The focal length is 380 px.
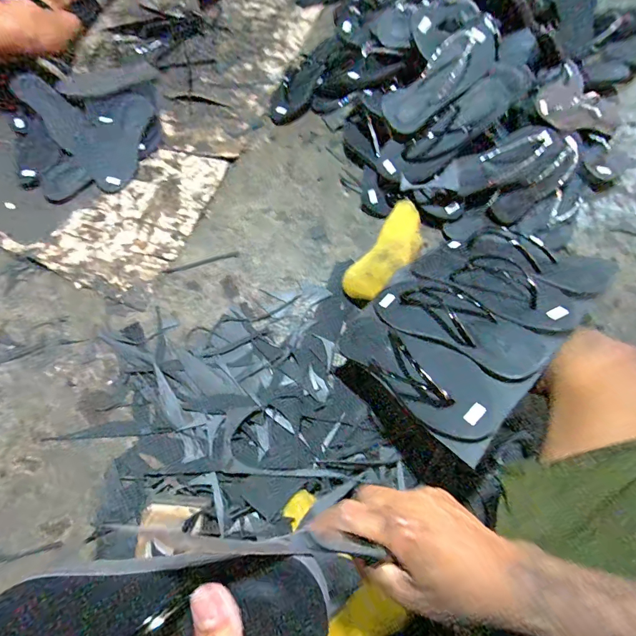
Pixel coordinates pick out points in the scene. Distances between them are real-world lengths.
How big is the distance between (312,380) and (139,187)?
0.598 meters

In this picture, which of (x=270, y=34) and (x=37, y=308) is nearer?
(x=37, y=308)

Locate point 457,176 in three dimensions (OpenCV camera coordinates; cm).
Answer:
(26.6, -27.1, 71.9)

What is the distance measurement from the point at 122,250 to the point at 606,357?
83.4cm

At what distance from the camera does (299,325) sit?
0.710 m

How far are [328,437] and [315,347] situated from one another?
0.161 m

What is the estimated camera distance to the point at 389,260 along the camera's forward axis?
650mm

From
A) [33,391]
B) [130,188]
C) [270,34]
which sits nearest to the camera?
[33,391]

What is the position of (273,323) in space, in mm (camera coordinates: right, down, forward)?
(-84, 11, 714)

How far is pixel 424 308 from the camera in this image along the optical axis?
1.793 ft

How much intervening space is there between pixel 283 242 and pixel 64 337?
0.465m

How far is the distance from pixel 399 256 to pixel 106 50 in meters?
1.048

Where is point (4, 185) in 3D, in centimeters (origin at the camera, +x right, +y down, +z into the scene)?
(-72.1, -30.6, 86.5)

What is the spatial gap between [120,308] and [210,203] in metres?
0.296

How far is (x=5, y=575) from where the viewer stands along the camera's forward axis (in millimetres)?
568

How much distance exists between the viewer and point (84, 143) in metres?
0.876

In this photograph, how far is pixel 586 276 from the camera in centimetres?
68.8

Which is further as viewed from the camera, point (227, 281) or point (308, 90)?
point (308, 90)

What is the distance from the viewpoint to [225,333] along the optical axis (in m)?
0.708

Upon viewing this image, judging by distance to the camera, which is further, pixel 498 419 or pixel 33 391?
pixel 33 391

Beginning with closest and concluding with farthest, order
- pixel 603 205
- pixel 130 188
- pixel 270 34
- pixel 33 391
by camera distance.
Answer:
pixel 33 391 → pixel 603 205 → pixel 130 188 → pixel 270 34

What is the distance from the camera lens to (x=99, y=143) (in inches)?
34.76

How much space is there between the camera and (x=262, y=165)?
871 millimetres
